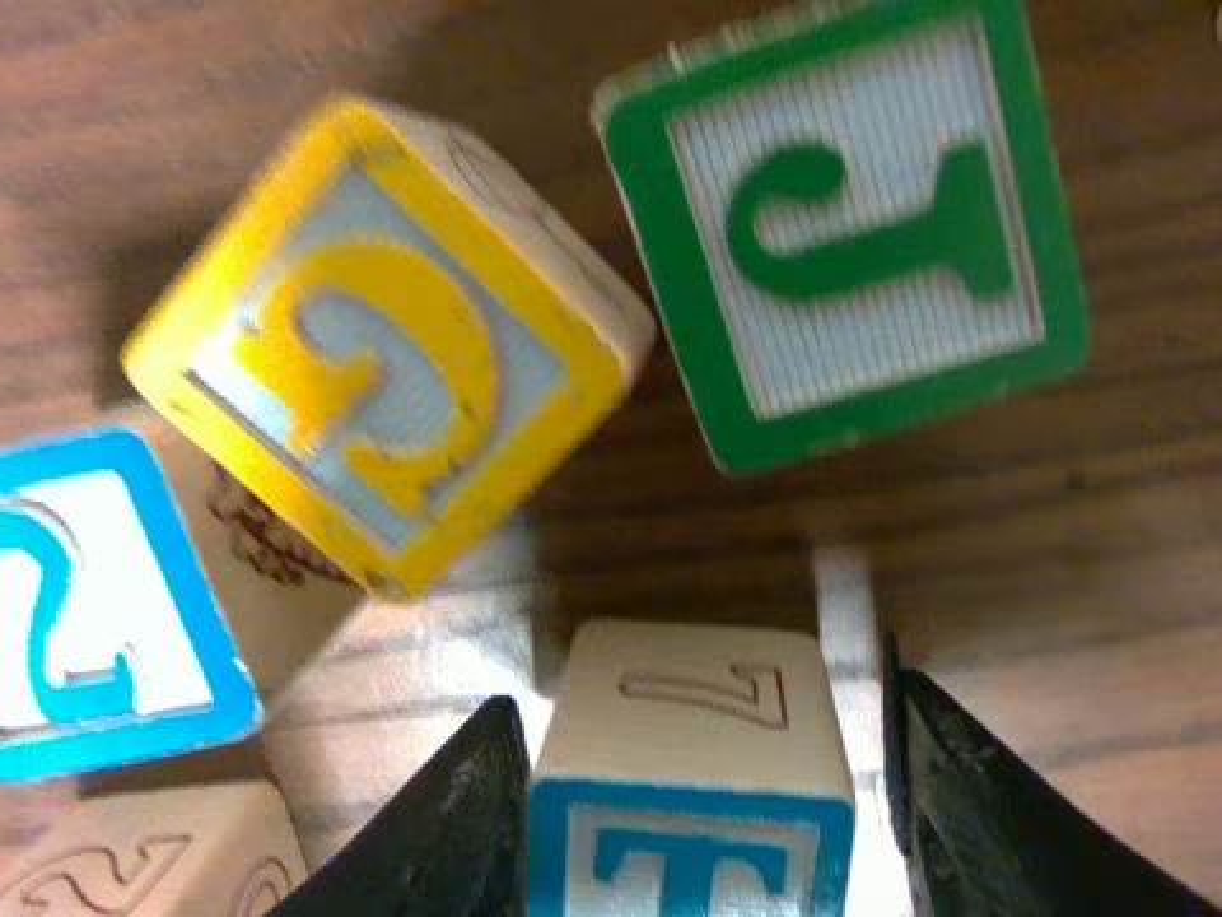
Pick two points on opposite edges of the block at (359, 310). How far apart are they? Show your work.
True size ≈ 3.1 cm
Endpoints: (239, 204), (545, 473)
Size in the image = √((545 - 239)² + (473 - 204)²) = 407 px
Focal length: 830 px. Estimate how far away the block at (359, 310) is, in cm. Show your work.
Depth = focal length × true size / size in the image = 830 × 3.1 / 407 = 6.3 cm
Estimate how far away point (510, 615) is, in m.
0.104
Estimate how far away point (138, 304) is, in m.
0.095
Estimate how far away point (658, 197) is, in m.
0.060
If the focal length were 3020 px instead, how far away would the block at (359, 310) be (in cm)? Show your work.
Depth = focal length × true size / size in the image = 3020 × 3.1 / 407 = 23.0 cm
